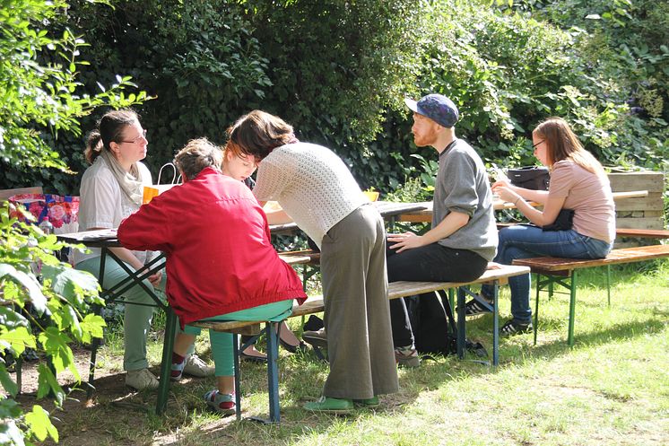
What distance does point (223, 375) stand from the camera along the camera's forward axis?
12.7ft

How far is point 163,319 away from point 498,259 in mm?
2434

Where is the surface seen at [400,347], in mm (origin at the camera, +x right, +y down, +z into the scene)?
(376, 710, 4605)

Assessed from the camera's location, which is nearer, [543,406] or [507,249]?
[543,406]

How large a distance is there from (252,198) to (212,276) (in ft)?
1.36

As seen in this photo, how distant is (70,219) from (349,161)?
3449mm

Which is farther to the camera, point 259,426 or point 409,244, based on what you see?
point 409,244

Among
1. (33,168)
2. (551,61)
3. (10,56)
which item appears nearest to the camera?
(10,56)

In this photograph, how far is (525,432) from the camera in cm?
353

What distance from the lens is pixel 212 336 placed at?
3.85 meters

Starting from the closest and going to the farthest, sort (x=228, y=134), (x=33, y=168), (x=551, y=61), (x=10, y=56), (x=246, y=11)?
(x=10, y=56)
(x=228, y=134)
(x=33, y=168)
(x=246, y=11)
(x=551, y=61)

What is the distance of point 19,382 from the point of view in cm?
412

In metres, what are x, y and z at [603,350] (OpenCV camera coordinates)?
(1.67, 0.79, 5.01)

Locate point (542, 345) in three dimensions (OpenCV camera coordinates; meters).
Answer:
(1.34, 0.79, 5.23)

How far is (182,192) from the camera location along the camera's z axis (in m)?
3.48

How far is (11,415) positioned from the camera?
1.87m

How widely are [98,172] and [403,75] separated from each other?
12.7 feet

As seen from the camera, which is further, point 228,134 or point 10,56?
point 228,134

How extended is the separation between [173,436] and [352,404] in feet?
2.76

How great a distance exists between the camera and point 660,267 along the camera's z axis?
8.05 meters

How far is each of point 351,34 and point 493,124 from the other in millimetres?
2463

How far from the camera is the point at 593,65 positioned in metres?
10.3

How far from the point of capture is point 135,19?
647cm
